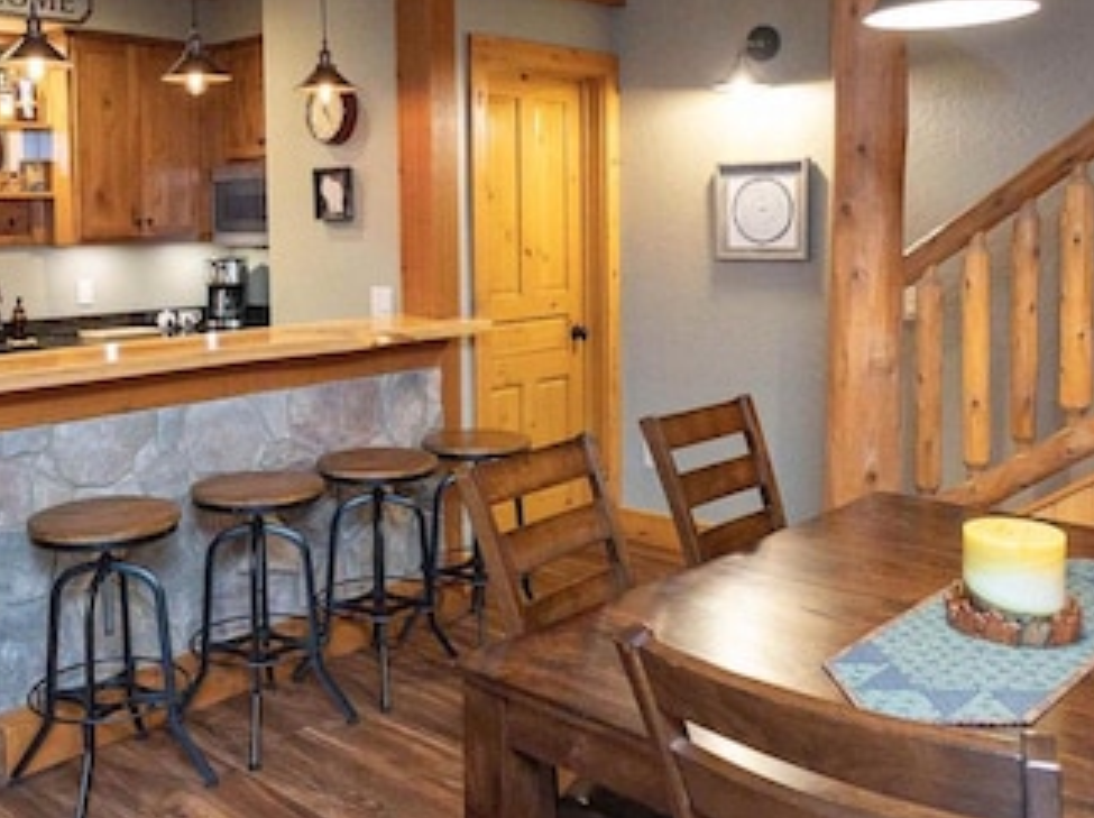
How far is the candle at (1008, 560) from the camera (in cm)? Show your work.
Edge pixels: (961, 566), (1067, 566)
Actual span ~ 16.1 cm
Span in pixels = 1067 - 961 = 106 px
Focal length ~ 1140 px
Distance = focal length * actual span / span in pixels = 1140 * 16.1 / 106 = 173.2 cm
